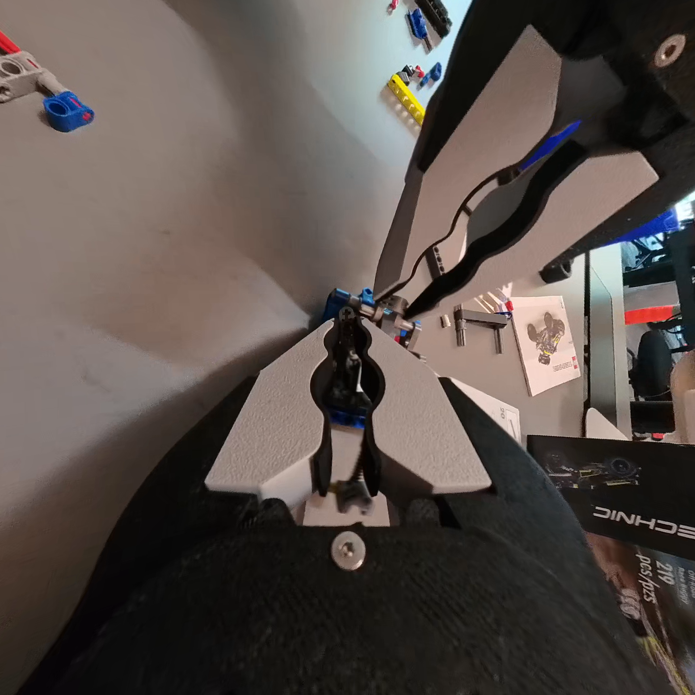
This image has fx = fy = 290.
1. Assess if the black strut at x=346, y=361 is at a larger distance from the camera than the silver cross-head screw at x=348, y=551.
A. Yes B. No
A
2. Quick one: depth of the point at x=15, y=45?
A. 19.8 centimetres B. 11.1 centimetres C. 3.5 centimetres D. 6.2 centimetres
B
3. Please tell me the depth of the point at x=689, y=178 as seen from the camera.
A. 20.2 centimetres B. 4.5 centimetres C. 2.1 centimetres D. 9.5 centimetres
D
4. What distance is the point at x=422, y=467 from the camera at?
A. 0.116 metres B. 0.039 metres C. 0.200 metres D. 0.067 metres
D
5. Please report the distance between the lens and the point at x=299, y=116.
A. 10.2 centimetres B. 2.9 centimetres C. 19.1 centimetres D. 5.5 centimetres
C
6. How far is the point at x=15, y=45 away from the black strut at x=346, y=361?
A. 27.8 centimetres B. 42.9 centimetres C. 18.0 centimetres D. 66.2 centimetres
C
